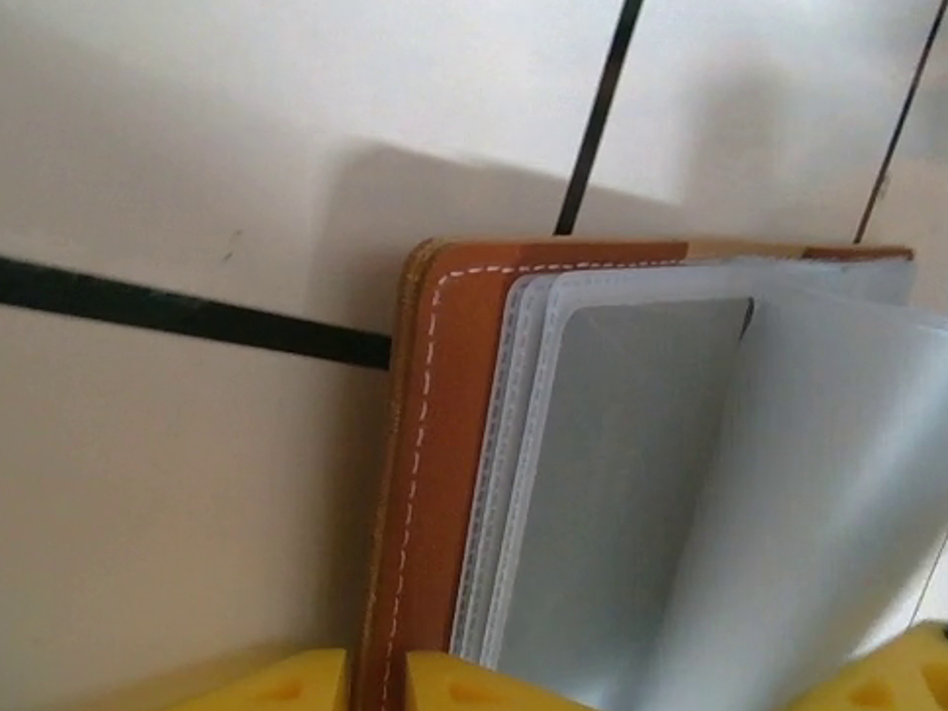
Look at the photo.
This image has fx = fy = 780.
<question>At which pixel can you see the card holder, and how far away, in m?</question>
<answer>column 445, row 439, 0.087 meters</answer>
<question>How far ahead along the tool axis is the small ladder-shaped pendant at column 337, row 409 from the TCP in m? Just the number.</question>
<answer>Not in frame.</answer>
